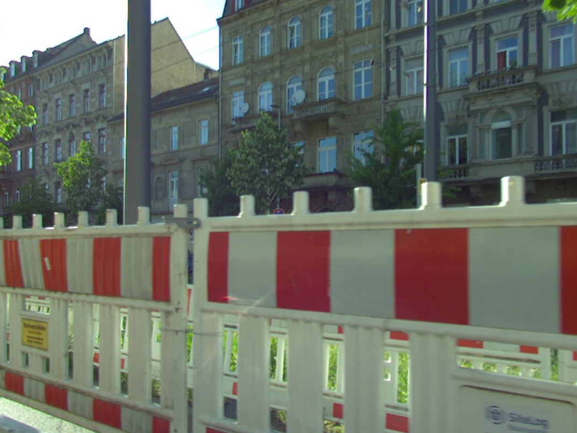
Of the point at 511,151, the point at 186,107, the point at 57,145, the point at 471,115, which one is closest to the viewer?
the point at 186,107

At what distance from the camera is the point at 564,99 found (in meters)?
26.5

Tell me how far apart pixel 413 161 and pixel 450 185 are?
10.2 feet

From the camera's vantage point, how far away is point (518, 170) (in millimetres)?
26287

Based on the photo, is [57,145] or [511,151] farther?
[57,145]

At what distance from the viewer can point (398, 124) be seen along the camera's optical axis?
25659 millimetres

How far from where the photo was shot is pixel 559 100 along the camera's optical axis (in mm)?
26657

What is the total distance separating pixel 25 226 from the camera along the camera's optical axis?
49.9m

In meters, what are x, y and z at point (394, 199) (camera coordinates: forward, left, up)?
(25.00, -4.56, 0.71)

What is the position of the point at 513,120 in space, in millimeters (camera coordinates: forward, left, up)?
(26541, -10001, 4182)

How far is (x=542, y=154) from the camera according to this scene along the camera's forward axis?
88.4 ft

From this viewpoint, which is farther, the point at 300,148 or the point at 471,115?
the point at 471,115

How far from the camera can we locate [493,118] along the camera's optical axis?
27566 mm

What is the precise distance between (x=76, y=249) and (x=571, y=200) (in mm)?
27636

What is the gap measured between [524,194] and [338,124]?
1018cm

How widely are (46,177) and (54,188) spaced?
144 cm

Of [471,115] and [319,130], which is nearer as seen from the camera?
[471,115]

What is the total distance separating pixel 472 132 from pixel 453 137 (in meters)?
1.01

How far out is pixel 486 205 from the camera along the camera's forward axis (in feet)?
91.7

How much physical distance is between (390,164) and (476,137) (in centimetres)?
405

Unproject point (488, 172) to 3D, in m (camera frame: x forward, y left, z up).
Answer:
(27.00, -9.13, 1.95)

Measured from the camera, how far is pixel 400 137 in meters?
25.1

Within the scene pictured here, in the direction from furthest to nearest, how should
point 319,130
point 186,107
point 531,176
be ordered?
point 319,130 > point 531,176 > point 186,107
